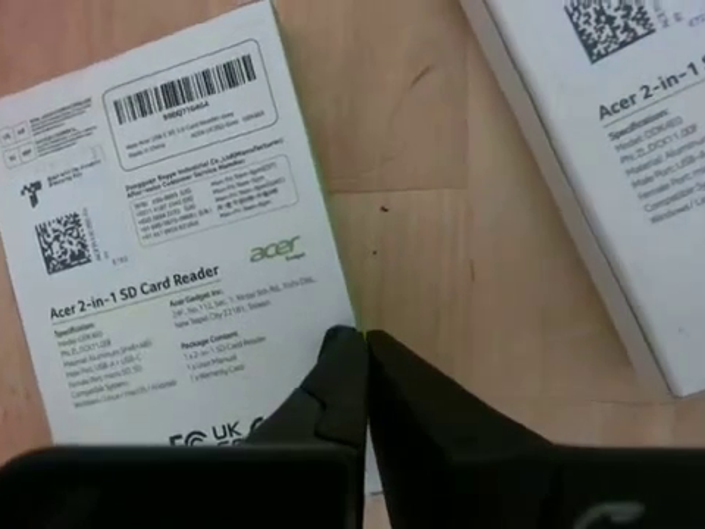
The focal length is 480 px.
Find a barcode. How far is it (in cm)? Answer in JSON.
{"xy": [231, 74], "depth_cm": 11.3}
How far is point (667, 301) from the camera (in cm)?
9.8
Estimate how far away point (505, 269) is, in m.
0.118
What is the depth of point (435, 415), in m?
0.065
